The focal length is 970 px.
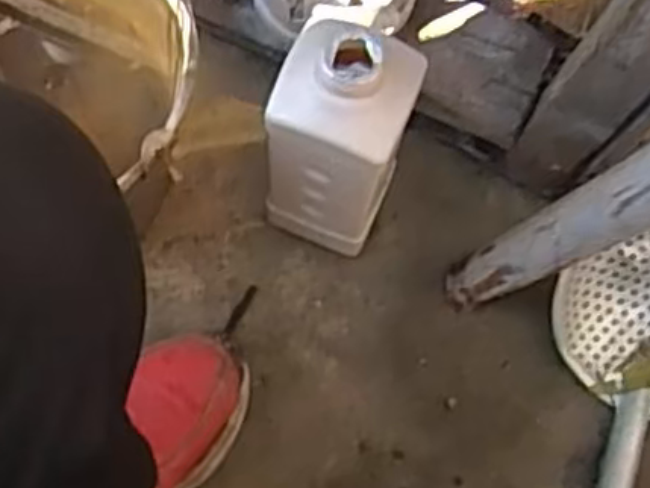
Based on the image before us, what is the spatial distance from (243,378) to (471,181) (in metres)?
0.240

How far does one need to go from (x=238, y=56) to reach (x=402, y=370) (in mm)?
286

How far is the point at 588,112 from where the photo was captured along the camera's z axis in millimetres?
641

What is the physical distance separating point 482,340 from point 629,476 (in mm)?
137

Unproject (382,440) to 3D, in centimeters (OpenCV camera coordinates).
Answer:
(4.1, 14.1, 70.6)

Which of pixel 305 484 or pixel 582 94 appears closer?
pixel 582 94

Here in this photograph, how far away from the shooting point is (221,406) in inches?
26.57

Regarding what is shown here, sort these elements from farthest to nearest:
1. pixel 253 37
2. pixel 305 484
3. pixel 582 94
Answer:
pixel 253 37 → pixel 305 484 → pixel 582 94

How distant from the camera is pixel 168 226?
0.743 metres

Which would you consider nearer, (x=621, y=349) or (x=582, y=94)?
(x=582, y=94)

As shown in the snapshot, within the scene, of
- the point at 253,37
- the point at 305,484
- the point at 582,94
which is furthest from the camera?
the point at 253,37

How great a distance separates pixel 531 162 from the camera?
739 mm

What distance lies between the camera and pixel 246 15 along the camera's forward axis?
75.6 cm

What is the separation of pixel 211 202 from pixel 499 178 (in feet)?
0.747

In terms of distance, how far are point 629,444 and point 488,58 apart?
0.978ft

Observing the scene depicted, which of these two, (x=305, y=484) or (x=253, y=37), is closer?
(x=305, y=484)

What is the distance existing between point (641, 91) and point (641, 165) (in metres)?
0.064

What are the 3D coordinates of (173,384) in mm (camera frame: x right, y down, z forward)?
(-103, 95, 660)

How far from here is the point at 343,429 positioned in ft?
2.315

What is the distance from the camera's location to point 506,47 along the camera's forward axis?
2.387ft

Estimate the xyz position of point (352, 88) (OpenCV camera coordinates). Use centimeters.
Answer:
(1.5, -8.7, 54.1)

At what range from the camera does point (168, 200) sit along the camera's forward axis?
2.456ft

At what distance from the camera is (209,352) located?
0.677m
